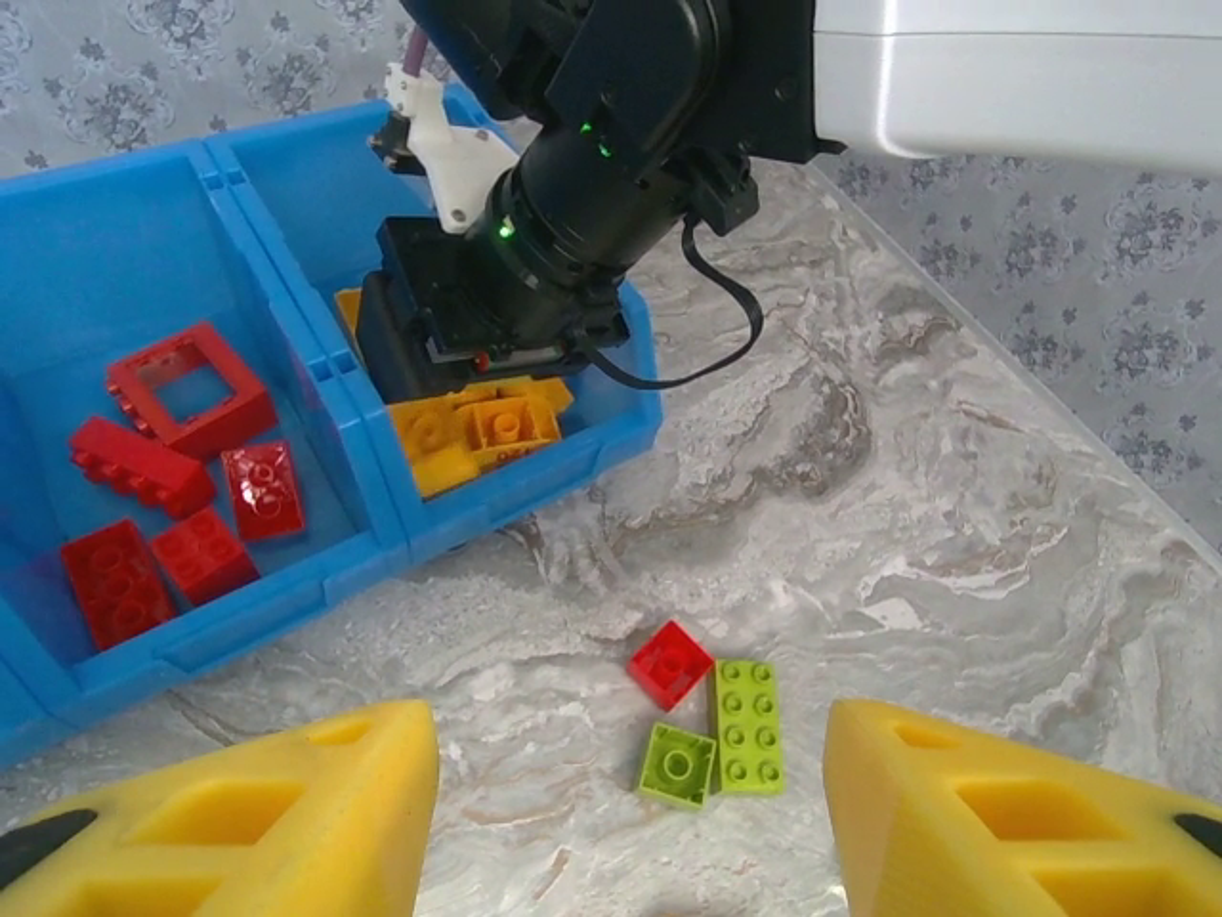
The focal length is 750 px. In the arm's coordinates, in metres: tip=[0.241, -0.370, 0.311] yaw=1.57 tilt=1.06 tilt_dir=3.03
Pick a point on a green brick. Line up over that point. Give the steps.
Green brick: pixel (745, 705)
Going straight down, the gripper lands at: (507, 908)
Offset right in the picture ≈ 0.110 m
Offset up in the picture ≈ 0.088 m
Picture right, in the arm's axes = (cos(yaw), sin(yaw)) = (cos(1.57), sin(1.57)) = (0.001, 1.000)
Picture up, in the arm's axes = (-sin(yaw), cos(yaw)) = (-1.000, 0.001)
Move = offset right × picture right + offset up × picture up = 0.110 × (0.001, 1.000) + 0.088 × (-1.000, 0.001) = (-0.088, 0.110) m
New position = tip + move = (0.241, -0.370) + (-0.088, 0.110) = (0.153, -0.260) m
Distance to move = √((-0.088)² + 0.110²) = 0.141 m
Lined up to begin with (within 0.02 m)? 0.141 ≥ 0.02, so no
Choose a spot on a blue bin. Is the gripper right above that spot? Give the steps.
Blue bin: pixel (235, 230)
Going straight down, the gripper lands at: (507, 908)
Offset right in the picture ≈ -0.161 m
Offset up in the picture ≈ 0.273 m
Picture right, in the arm's axes = (cos(yaw), sin(yaw)) = (cos(1.57), sin(1.57)) = (0.001, 1.000)
Picture up, in the arm's axes = (-sin(yaw), cos(yaw)) = (-1.000, 0.001)
Move = offset right × picture right + offset up × picture up = -0.161 × (0.001, 1.000) + 0.273 × (-1.000, 0.001) = (-0.273, -0.161) m
New position = tip + move = (0.241, -0.370) + (-0.273, -0.161) = (-0.032, -0.531) m
Distance to move = √((-0.273)² + (-0.161)²) = 0.317 m
Lined up (within 0.02 m)? 0.317 ≥ 0.02, so no
